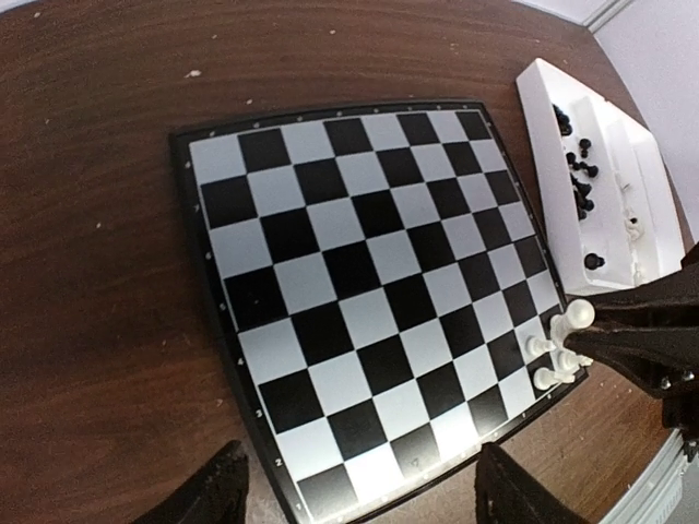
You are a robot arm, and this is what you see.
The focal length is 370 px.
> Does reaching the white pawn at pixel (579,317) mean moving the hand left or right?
right
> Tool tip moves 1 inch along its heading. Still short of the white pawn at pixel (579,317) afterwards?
yes
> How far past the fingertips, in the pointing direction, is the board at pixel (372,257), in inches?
6.3
